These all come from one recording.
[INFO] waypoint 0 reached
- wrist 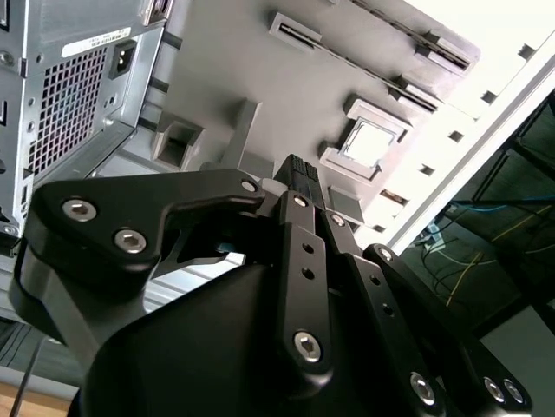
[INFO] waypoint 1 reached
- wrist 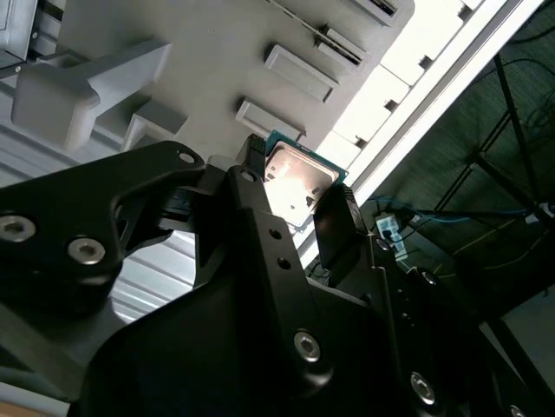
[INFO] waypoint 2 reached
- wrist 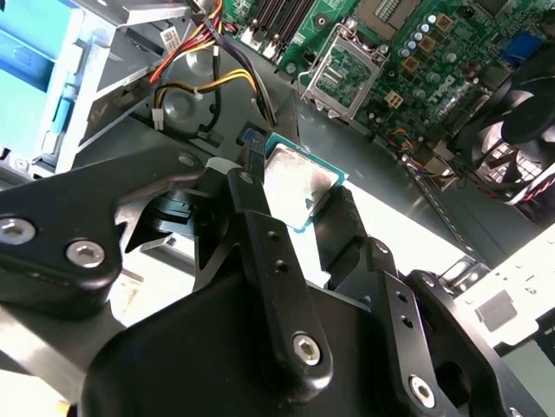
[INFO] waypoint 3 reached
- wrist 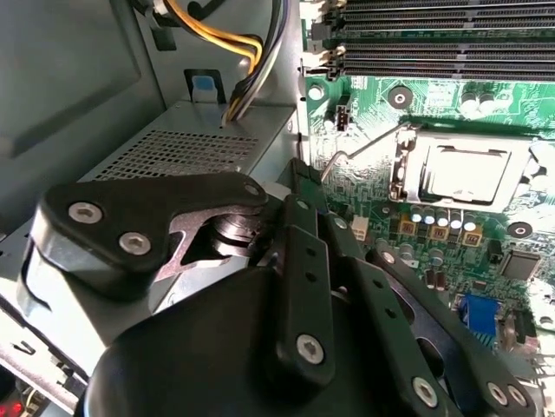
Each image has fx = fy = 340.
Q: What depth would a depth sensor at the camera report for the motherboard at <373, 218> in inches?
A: 9.0 inches or so.
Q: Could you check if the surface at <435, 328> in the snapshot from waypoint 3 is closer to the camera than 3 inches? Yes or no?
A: No.
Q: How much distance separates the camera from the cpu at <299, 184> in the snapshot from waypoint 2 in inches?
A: The cpu at <299, 184> in the snapshot from waypoint 2 sits about 5.8 inches away.
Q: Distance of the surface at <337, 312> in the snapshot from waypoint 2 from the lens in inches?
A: The surface at <337, 312> in the snapshot from waypoint 2 sits about 3.4 inches away.
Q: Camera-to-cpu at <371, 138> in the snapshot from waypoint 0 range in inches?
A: That's 11.7 inches.
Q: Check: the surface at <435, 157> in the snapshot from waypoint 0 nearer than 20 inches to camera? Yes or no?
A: Yes.
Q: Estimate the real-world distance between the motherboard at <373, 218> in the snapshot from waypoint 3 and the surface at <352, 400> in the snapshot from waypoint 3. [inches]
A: They're about 6.8 inches apart.
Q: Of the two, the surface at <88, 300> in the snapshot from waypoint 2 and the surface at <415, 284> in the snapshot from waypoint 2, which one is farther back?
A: That's the surface at <415, 284> in the snapshot from waypoint 2.
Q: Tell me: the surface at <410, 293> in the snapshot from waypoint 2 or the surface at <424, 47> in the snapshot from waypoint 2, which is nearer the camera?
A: The surface at <410, 293> in the snapshot from waypoint 2 is nearer.
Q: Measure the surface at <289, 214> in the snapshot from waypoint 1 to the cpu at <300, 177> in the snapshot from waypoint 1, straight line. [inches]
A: My estimate is 0.8 inches.
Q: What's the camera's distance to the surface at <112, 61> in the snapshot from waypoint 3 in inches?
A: About 7.6 inches.
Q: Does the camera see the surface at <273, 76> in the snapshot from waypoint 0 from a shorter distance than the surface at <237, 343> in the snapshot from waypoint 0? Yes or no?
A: No.
